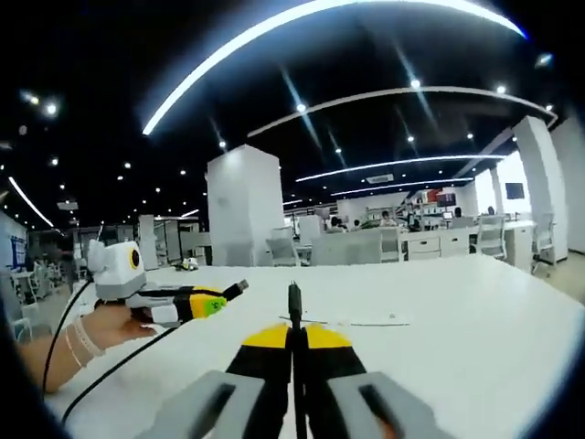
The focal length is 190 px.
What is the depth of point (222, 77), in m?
1.72
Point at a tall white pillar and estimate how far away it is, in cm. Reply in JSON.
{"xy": [244, 187], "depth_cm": 298.9}
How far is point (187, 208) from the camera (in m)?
5.62
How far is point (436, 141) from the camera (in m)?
3.35
